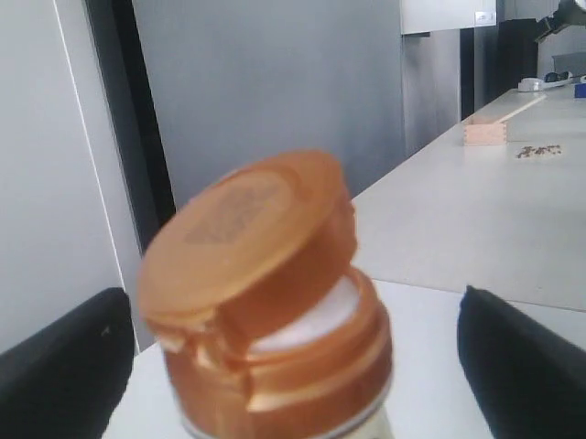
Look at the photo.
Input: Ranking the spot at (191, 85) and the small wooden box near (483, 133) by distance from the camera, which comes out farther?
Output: small wooden box near (483, 133)
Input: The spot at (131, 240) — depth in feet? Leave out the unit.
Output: 3.3
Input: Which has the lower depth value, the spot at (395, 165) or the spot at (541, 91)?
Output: spot at (395, 165)
